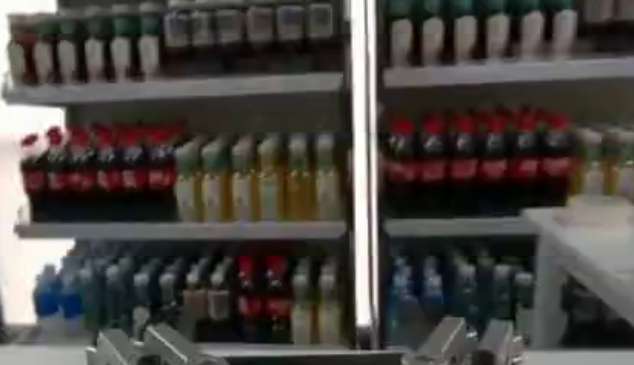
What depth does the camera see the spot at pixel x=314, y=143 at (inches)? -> about 50.9 inches
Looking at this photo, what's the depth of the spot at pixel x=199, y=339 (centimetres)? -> about 131.7 centimetres
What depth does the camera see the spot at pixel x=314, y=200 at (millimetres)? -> about 1271 millimetres
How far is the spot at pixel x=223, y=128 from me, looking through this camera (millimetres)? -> about 1583 millimetres
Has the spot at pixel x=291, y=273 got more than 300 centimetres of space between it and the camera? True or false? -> false
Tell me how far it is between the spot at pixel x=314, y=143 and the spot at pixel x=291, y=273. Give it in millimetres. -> about 349 millimetres
